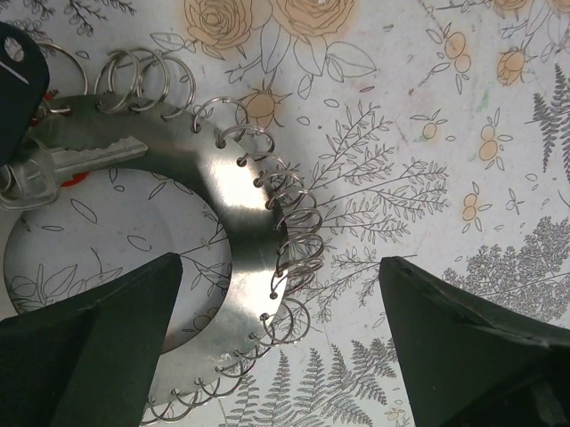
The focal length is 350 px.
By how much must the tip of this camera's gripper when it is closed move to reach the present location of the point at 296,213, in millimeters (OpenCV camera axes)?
(8, -20, 2)

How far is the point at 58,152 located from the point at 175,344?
0.325ft

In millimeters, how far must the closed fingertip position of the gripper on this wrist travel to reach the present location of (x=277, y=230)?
15

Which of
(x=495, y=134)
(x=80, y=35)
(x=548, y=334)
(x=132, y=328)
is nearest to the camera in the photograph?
(x=548, y=334)

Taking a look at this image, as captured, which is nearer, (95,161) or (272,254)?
(95,161)

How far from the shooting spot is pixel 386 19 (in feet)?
0.504

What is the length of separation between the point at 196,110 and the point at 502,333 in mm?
127

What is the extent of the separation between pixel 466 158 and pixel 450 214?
0.105 ft

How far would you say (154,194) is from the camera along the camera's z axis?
144 mm

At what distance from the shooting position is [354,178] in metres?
0.171

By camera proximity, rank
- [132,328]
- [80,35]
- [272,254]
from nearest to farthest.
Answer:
[132,328], [80,35], [272,254]

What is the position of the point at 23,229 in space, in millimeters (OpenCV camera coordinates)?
(-103, 5, 133)

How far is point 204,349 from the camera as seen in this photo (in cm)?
16.5

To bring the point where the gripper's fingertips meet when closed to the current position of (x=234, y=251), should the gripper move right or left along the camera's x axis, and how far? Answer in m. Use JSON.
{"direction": "left", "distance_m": 0.020}

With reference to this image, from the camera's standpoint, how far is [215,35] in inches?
5.32

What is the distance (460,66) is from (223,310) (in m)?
0.167

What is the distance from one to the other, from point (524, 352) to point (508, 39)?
0.179 m

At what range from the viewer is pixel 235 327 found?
167 millimetres

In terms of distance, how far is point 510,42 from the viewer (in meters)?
0.177

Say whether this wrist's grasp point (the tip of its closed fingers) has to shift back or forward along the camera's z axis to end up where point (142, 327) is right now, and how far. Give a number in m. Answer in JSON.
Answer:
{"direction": "back", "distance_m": 0.040}

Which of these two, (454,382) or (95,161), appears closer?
(454,382)

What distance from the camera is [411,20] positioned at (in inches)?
6.20

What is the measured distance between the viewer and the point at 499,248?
0.707 feet

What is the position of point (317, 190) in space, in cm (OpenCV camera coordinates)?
(1.5, -1.3, 16.7)

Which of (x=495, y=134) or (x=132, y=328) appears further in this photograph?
(x=495, y=134)

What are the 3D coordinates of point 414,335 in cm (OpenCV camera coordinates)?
(4.1, 3.8, 11.1)

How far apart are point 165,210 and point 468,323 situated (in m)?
0.119
